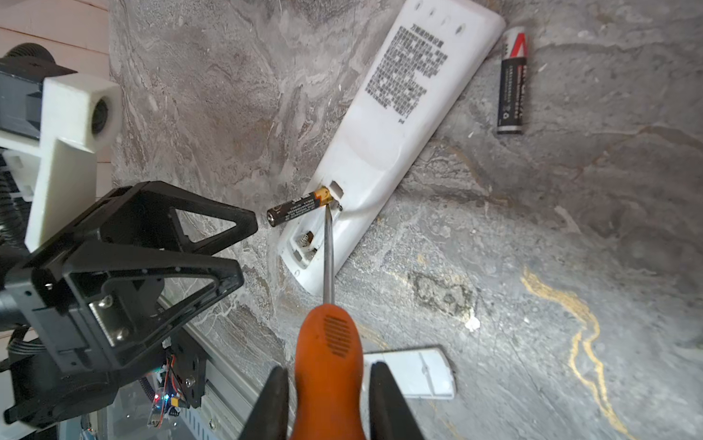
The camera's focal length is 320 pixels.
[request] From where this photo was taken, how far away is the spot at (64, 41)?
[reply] Along the camera's viewing axis, the spot at (64, 41) is 19.0 in out.
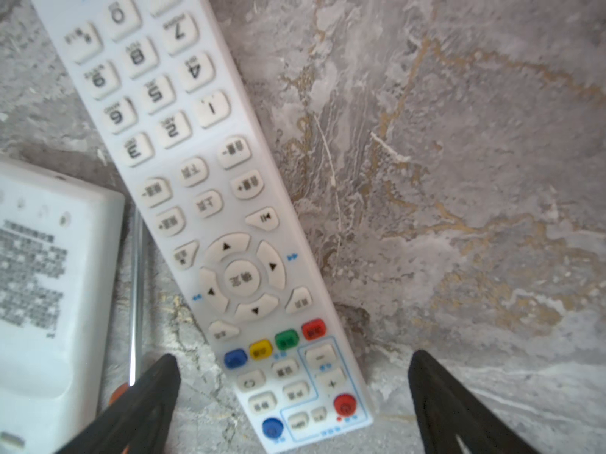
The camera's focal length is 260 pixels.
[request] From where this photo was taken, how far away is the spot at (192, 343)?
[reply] Along the camera's viewing axis, the spot at (192, 343) is 4.5 in out.
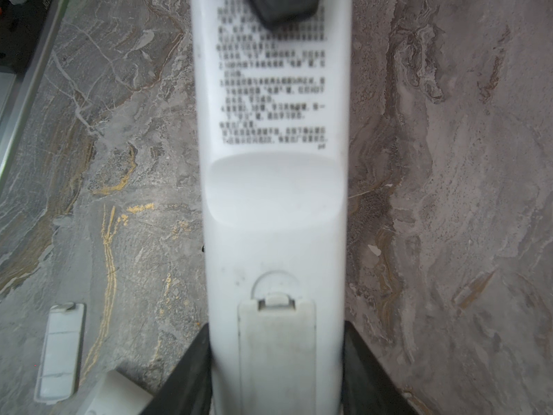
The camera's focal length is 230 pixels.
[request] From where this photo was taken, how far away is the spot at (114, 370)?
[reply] Along the camera's viewing axis, the spot at (114, 370) is 6.8 in out.
